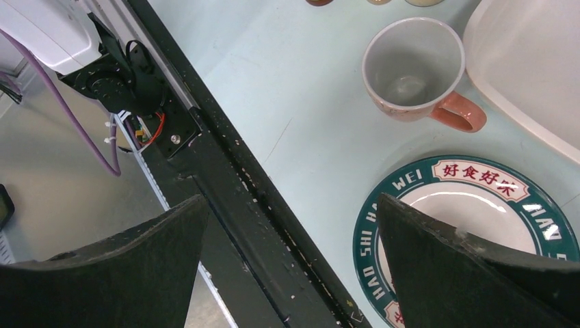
From the fingertips, how far forward (along the gripper axis) is the white basin at 522,32?
A: 10.8 centimetres
B: 22.1 centimetres
B
Can you see if the green-rimmed plate at 464,189 is left of the fingertips?
A: No
B: Yes
A
What's the straight-line gap from fingertip to the mug at 414,59?
A: 108.5 centimetres
B: 235.8 centimetres
C: 49.9 centimetres
D: 23.0 centimetres
D
What's the along-axis gap between the gripper tips and the green-rimmed plate at 464,189?
A: 5.4 centimetres
B: 9.3 centimetres
B
To center the gripper on the white basin at 522,32, go left or right?
A: right
B: left
A
